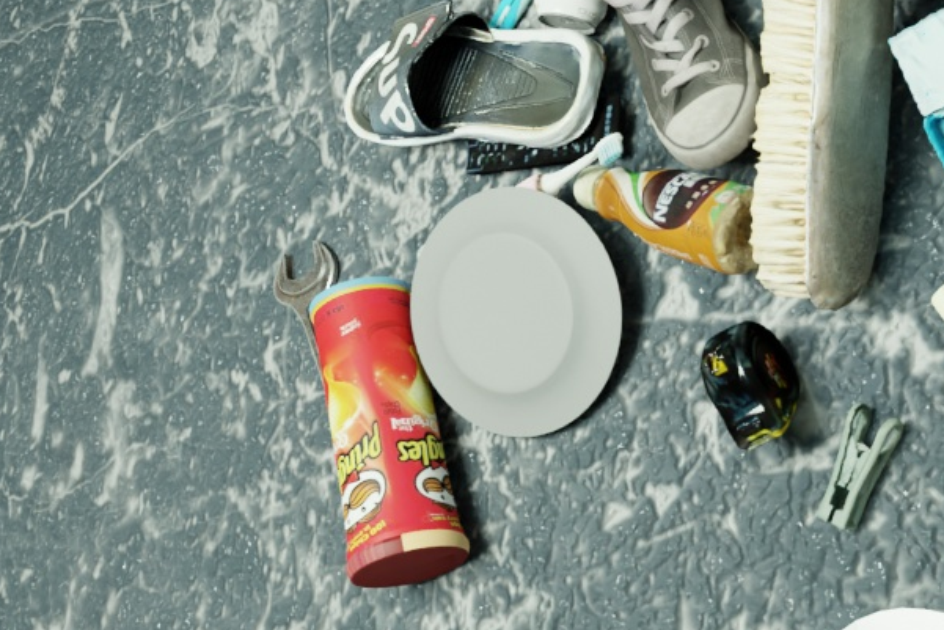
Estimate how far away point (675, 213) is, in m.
0.957
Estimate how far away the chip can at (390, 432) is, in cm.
106.3
